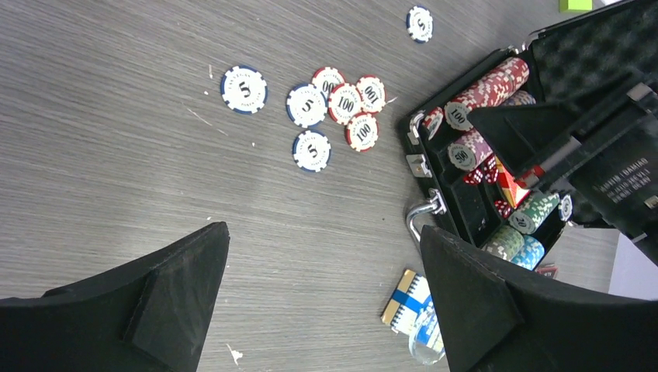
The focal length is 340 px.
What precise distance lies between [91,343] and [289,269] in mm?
260

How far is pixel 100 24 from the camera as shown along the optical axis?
230 mm

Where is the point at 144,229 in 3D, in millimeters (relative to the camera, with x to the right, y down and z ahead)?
(-140, 33, 254)

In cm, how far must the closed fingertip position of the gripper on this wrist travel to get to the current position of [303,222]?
17.5

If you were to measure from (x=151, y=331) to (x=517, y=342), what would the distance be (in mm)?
87

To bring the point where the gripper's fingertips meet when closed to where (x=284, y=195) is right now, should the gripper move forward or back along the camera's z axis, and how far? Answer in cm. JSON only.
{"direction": "forward", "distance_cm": 16.1}

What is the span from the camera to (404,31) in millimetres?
367

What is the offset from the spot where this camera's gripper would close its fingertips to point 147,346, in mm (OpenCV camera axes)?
(-42, 21, -67)

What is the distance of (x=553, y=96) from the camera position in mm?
435

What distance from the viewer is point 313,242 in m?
0.330

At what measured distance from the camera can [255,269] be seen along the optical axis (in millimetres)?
302

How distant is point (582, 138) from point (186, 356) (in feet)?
0.890

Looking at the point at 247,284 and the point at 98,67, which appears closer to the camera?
the point at 98,67

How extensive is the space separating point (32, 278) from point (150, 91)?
0.494 ft

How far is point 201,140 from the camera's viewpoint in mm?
270

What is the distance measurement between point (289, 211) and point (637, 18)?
0.413 metres

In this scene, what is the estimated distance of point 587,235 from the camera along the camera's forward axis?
2.067 ft

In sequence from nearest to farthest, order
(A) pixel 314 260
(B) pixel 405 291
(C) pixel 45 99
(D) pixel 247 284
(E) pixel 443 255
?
(E) pixel 443 255 < (C) pixel 45 99 < (D) pixel 247 284 < (A) pixel 314 260 < (B) pixel 405 291

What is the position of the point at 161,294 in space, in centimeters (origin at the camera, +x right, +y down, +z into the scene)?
(-4.5, 2.9, 8.9)

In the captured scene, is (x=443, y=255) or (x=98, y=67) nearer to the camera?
(x=443, y=255)

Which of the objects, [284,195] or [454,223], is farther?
[454,223]

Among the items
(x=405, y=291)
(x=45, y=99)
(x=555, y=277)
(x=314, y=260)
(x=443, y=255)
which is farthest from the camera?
(x=555, y=277)

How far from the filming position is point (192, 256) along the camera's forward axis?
4.29 inches

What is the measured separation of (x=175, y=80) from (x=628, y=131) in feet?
1.042

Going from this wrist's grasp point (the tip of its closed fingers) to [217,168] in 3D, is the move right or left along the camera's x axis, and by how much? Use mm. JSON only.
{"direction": "left", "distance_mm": 89}

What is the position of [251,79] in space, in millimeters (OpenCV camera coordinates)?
(-65, -91, 284)

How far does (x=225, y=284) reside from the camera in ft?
0.947
